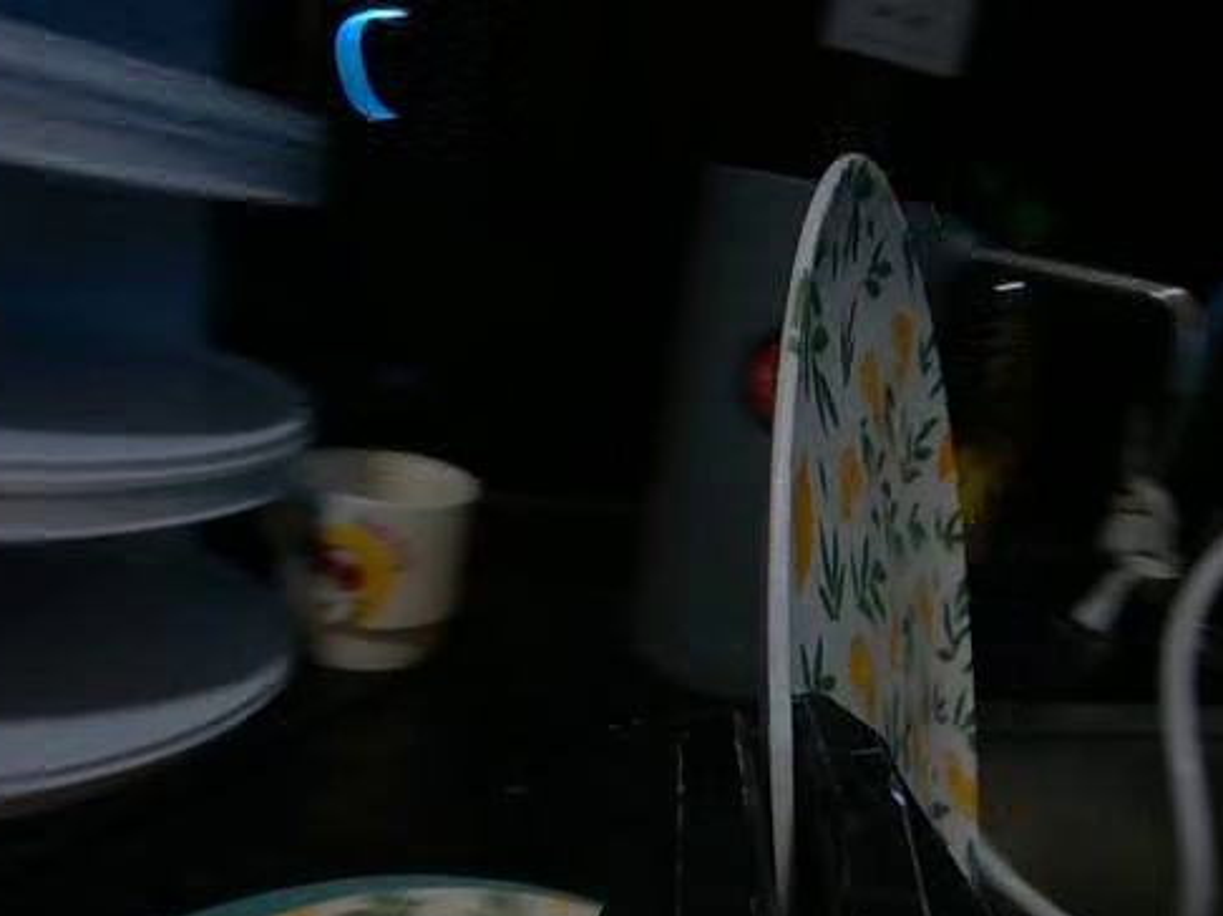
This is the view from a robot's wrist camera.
[request] Would a 8 centimetres slot accommodate the small cup widthwise? Answer yes or no.
[reply] Yes.
[request] From the camera, how far is the small cup?
[reply] 42.5 centimetres.
